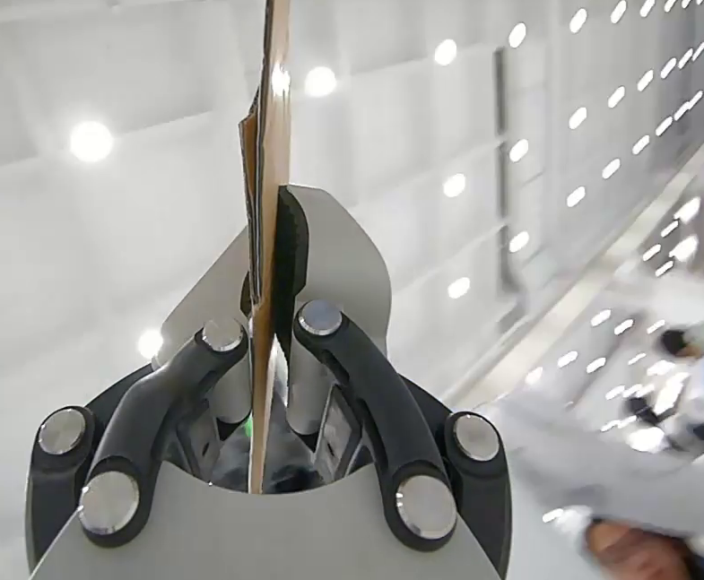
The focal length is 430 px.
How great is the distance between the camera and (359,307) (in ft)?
0.333

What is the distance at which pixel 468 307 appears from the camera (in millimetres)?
5132

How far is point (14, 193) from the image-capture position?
6.243ft

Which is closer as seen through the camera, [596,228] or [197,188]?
[197,188]

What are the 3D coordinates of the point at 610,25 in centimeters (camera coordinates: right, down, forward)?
(303.6, -302.2, 494.8)

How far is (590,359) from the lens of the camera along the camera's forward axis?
561.4 centimetres

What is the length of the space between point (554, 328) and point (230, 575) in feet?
18.682

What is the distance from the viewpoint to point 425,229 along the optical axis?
168.60 inches

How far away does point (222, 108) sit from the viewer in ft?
8.003

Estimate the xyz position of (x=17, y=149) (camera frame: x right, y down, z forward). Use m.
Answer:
(-1.688, -0.665, 1.851)

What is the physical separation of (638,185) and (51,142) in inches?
281.31

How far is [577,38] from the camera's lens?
185.41 inches

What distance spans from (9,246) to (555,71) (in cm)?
526.4

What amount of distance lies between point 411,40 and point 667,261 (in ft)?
15.724

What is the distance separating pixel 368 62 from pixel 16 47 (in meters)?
2.379

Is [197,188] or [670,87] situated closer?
[197,188]

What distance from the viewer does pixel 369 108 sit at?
3368mm

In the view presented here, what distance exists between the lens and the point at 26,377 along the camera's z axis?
2231 millimetres

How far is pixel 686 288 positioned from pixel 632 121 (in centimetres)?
220.6

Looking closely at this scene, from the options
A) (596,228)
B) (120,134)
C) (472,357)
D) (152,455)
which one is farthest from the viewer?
(596,228)

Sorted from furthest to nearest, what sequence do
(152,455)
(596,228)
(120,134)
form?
1. (596,228)
2. (120,134)
3. (152,455)

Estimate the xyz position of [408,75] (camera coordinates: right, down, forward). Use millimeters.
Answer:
(443, -1758, 3522)

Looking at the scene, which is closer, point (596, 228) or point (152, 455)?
point (152, 455)
